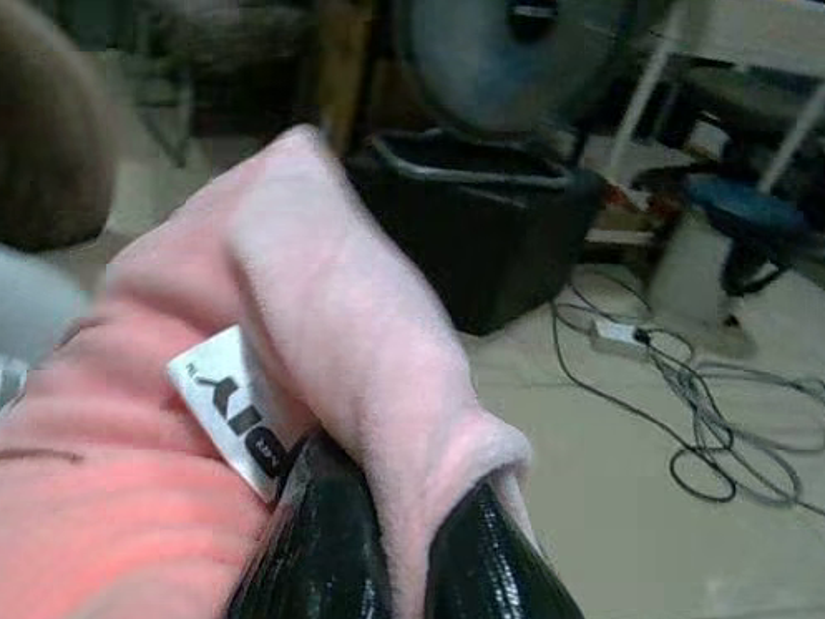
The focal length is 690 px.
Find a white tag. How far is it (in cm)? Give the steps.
Location: (249, 420)
Endpoints: (211, 438), (279, 387)
Size in pixels = √((279 − 211)² + (438 − 387)²) = 85 px
Physical size ≈ 1.4 cm
Distance = focal length × physical size ÷ size in pixels = 690 × 1.4 ÷ 85 = 11.4 cm
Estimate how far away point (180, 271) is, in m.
0.13
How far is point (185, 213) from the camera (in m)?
0.15
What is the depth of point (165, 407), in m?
0.12
